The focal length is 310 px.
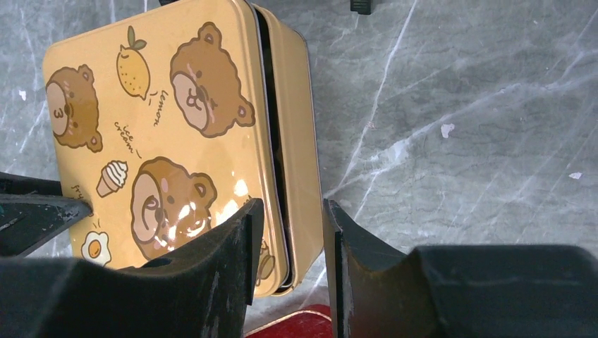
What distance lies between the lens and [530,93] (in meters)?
0.182

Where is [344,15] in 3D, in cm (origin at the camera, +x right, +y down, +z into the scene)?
(2.8, -10.6, 21.2)

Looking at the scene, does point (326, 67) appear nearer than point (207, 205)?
No

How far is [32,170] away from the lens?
35.8cm

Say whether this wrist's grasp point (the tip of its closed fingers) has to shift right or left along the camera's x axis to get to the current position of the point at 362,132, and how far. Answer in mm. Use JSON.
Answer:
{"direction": "right", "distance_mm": 47}

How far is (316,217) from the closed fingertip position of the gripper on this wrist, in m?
0.075

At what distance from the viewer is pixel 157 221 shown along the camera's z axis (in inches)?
8.32

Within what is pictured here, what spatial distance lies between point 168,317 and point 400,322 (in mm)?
40

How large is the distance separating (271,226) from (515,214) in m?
0.155

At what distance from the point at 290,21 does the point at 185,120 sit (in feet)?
0.351

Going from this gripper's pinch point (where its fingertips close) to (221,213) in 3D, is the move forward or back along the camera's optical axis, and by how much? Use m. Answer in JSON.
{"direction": "forward", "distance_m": 0.042}

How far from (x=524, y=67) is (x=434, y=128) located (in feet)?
0.199

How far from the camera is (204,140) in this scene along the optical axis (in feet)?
0.620

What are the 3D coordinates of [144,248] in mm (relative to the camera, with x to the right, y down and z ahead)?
(-115, 59, 219)

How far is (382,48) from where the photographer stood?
0.677ft

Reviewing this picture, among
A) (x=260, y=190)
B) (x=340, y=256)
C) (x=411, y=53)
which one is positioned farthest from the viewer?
(x=411, y=53)

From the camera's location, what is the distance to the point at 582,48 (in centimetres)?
17.1

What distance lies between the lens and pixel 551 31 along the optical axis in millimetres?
174

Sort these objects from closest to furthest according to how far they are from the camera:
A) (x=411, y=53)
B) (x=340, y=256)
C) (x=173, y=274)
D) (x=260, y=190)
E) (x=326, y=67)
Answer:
(x=173, y=274)
(x=340, y=256)
(x=260, y=190)
(x=411, y=53)
(x=326, y=67)

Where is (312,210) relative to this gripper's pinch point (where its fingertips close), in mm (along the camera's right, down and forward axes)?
(11, 11, 63)

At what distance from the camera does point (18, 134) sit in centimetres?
35.7

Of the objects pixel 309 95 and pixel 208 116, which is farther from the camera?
pixel 309 95

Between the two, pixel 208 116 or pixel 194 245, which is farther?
pixel 208 116

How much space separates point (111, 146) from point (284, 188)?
13.4 centimetres

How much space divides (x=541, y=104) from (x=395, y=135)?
0.086 meters

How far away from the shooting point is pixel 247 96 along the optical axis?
17.3cm

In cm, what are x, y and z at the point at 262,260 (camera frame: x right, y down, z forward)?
(-2.5, 5.5, 18.2)
